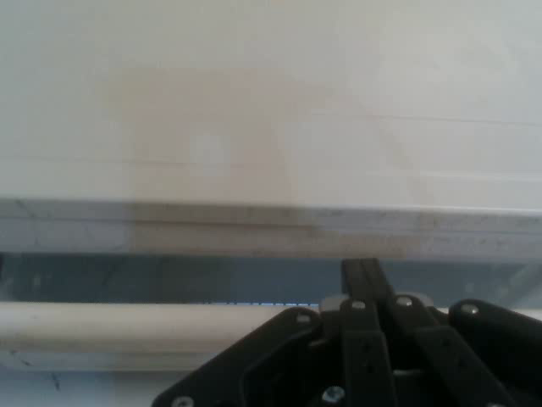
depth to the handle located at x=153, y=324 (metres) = 0.213
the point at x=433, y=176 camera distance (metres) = 0.244
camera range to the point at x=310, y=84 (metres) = 0.267
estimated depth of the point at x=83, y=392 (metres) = 0.454
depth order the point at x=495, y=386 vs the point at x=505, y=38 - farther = point at x=505, y=38
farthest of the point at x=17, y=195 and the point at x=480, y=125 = point at x=480, y=125
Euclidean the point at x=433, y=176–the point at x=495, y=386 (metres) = 0.159
